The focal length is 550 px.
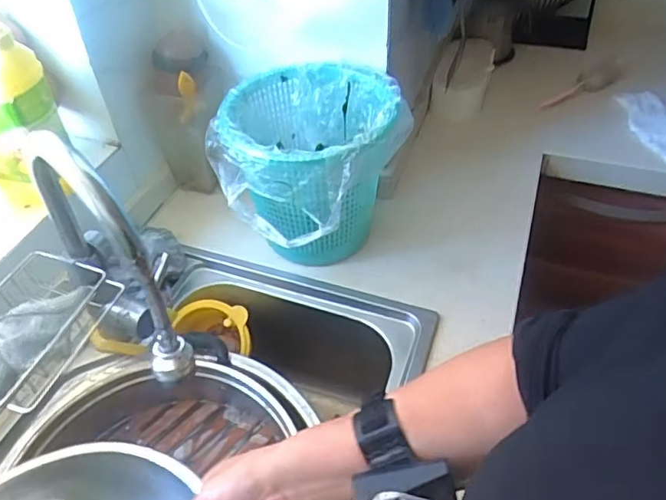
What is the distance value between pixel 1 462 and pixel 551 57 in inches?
51.93

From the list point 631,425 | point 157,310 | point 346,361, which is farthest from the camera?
point 346,361

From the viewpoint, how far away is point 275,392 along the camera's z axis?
0.661m

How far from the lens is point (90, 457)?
511 millimetres

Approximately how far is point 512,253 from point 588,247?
1.215 ft

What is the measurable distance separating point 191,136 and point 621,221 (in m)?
0.800

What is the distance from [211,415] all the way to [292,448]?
1.089 ft

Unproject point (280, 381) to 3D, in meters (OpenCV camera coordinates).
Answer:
(-0.065, 0.162, 0.683)

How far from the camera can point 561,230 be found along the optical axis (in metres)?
1.132

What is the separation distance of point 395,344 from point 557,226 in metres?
0.570

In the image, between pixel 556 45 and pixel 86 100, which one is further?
pixel 556 45

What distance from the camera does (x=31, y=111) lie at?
620 millimetres

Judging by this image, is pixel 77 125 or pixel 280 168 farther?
pixel 77 125

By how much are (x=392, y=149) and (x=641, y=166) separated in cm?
52.0

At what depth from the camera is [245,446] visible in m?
0.709

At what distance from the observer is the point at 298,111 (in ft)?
2.618

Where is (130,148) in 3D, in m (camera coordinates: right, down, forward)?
(-0.316, -0.158, 0.830)

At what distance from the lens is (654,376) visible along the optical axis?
0.814ft

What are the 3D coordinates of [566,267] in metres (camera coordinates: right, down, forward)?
(0.505, 0.036, 1.225)

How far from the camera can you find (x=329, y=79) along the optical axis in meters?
0.773

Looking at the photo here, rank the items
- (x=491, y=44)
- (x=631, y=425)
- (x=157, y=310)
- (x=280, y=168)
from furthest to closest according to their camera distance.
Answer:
(x=491, y=44) > (x=280, y=168) > (x=157, y=310) > (x=631, y=425)

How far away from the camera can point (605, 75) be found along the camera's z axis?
1134 millimetres

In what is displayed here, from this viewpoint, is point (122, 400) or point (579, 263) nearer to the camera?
point (122, 400)
